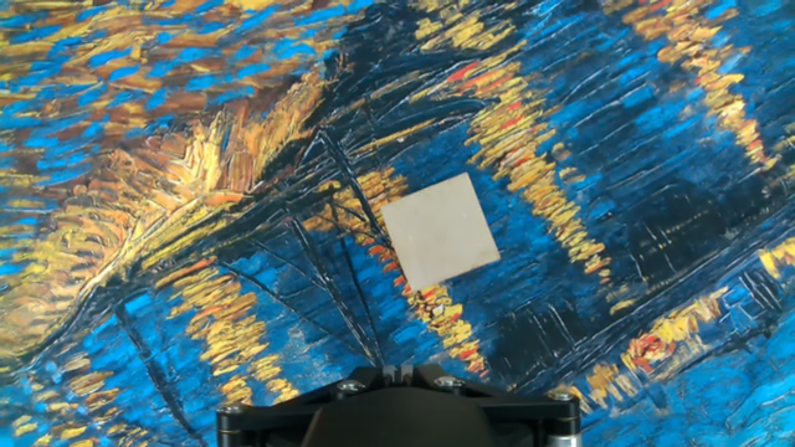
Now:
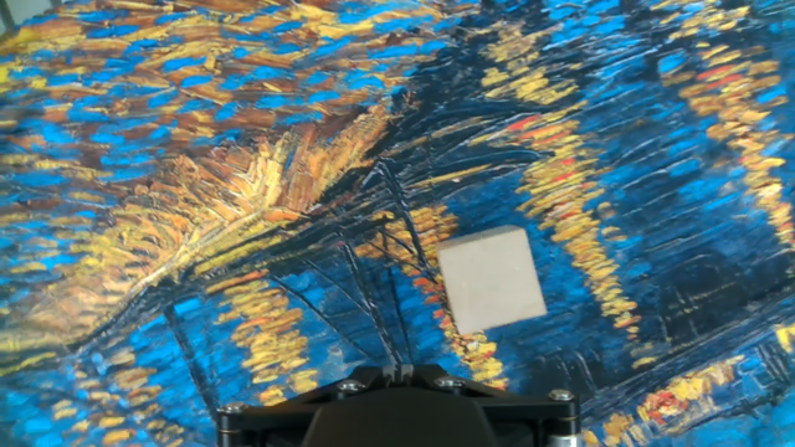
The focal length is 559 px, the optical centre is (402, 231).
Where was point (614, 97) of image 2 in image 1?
[554, 32]
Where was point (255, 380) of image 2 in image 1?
[215, 372]
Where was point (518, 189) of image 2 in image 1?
[466, 141]
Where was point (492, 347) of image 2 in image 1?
[458, 308]
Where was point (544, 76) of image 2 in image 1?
[479, 20]
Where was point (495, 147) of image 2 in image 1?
[437, 100]
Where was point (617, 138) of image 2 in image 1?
[563, 74]
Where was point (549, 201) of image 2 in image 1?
[500, 150]
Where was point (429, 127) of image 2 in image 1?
[366, 88]
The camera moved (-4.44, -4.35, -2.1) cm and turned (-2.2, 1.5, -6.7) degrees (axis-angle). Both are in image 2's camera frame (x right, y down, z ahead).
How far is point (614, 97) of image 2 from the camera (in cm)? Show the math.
Match in image 1: (554, 32)
Lens distortion: small
Corrected for the turn = (554, 32) rotated by (2.2, -1.5, 6.7) degrees = (564, 28)
Parallax in y = 28 - 97 = -69 px
Pixels from centre = 28 - 231 = -203 px
Depth = (focal length * move down - pixels from centre * move ahead) / parallax = (559 * (-4.35) - (-203) * (-2.1)) / (-69) = (-2431.65 - 426.3) / (-69) = -2857.95 / (-69) = 41.4 cm
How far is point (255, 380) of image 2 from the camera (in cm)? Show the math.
Match in image 1: (215, 372)
Lens distortion: small
Corrected for the turn = (215, 372) rotated by (2.2, -1.5, 6.7) degrees = (186, 327)
Parallax in x = 186 - 255 = -69 px
Pixels from centre = 186 - 402 = -216 px
Depth = (focal length * move right - pixels from centre * move ahead) / parallax = (559 * (-4.44) - (-216) * (-2.1)) / (-69) = (-2481.96 - 453.6) / (-69) = -2935.56 / (-69) = 42.5 cm
